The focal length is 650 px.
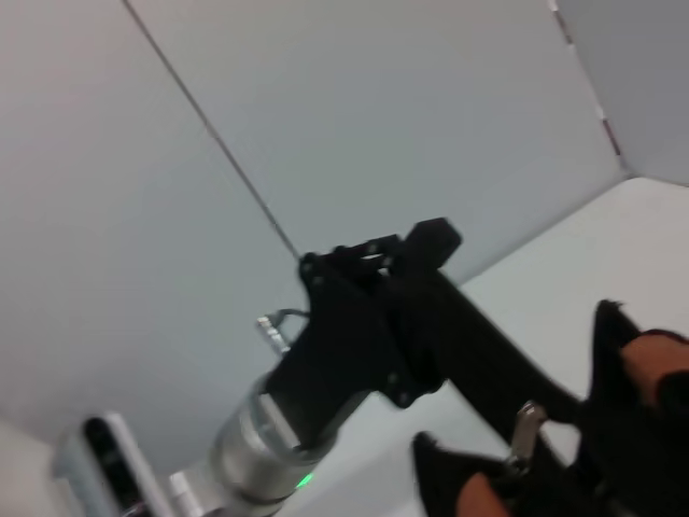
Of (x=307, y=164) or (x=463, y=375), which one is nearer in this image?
(x=463, y=375)

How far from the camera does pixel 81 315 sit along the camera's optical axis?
74.1 cm

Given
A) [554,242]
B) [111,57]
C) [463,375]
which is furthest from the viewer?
[554,242]

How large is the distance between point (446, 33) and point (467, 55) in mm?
35

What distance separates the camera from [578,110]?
795 mm

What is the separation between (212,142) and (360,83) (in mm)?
177

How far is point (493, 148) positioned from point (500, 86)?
71 millimetres

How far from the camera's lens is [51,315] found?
73.4 centimetres

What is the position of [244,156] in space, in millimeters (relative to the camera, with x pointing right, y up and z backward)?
(-120, 116, -731)

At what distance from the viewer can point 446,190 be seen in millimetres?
791

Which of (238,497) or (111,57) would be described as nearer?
(238,497)

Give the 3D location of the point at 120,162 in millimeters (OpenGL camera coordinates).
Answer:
(-249, 105, -705)

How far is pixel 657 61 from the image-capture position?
0.656 meters

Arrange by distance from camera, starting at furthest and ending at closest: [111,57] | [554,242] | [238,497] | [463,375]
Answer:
[554,242], [111,57], [238,497], [463,375]

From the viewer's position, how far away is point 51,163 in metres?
0.692

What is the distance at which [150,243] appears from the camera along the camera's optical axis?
2.413ft

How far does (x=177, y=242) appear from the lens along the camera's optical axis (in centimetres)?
74.1

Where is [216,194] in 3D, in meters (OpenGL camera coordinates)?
(-0.152, 0.074, -0.736)

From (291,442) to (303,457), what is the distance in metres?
0.013

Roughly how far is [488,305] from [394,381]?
0.443m

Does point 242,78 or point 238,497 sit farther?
point 242,78

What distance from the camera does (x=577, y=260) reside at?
2.386ft

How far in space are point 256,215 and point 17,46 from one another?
292 mm
